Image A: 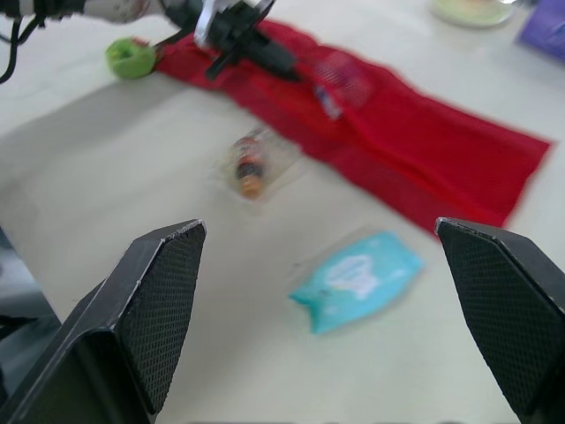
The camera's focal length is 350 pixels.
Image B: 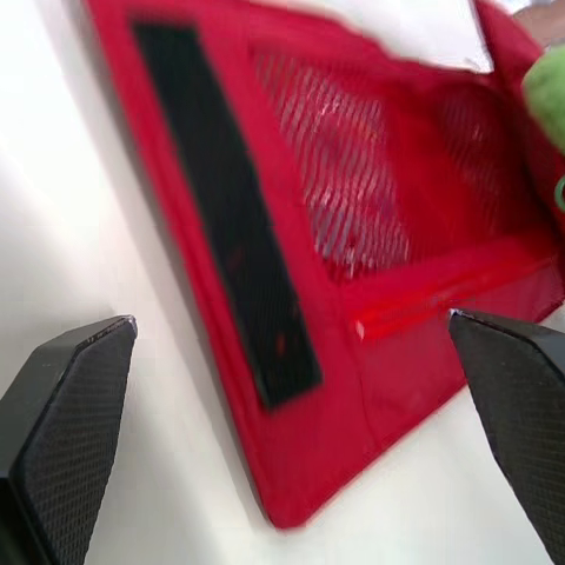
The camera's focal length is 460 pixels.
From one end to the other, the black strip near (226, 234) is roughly 11 cm.
